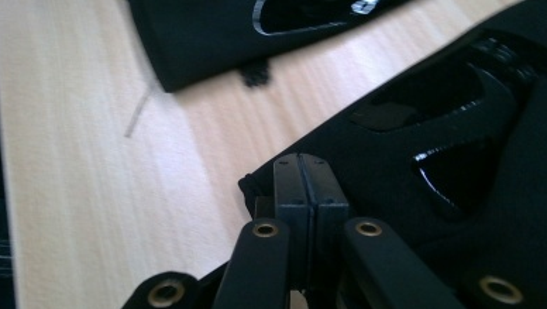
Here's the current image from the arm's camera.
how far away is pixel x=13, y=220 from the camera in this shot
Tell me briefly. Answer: The range from the camera to pixel x=13, y=220 is 0.12 m.
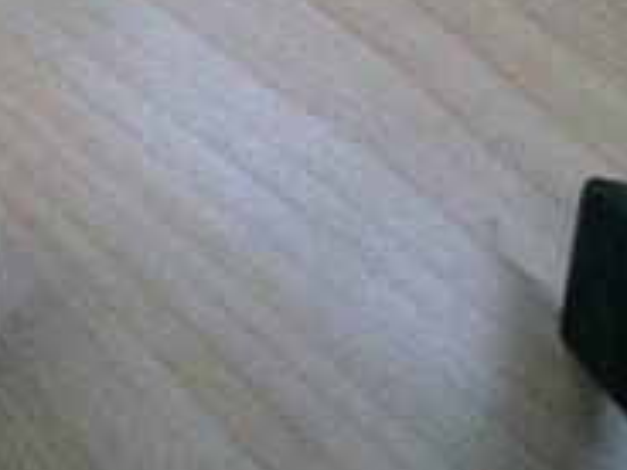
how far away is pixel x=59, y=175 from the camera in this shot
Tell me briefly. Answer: The range from the camera to pixel x=59, y=175 is 0.11 m.
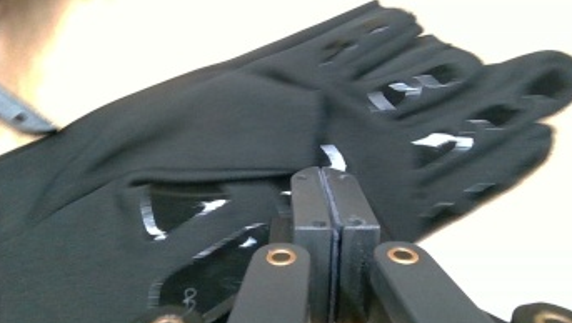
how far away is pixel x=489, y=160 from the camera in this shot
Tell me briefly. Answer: The range from the camera to pixel x=489, y=160 is 0.12 m.
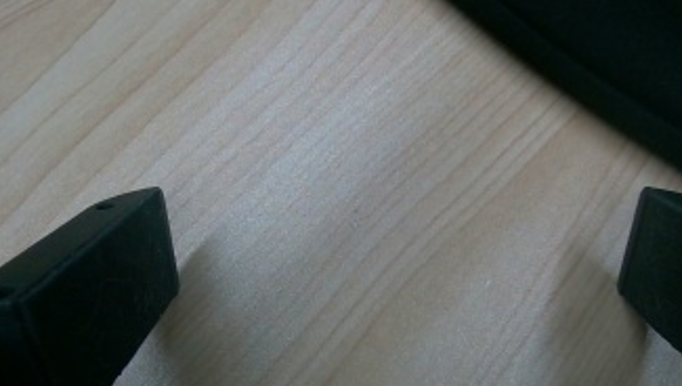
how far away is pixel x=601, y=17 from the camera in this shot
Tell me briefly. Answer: The range from the camera to pixel x=601, y=17 is 0.12 m.
